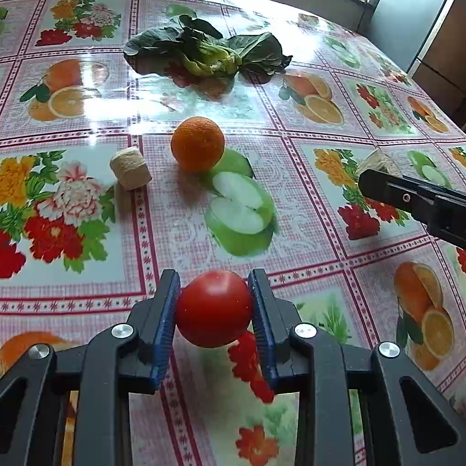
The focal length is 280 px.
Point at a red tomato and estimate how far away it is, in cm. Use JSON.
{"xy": [215, 305], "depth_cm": 10.0}
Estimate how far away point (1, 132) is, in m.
0.17
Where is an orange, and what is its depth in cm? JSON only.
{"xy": [197, 142], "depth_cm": 17.1}
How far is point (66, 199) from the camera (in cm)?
15.6
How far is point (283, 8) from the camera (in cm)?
39.3
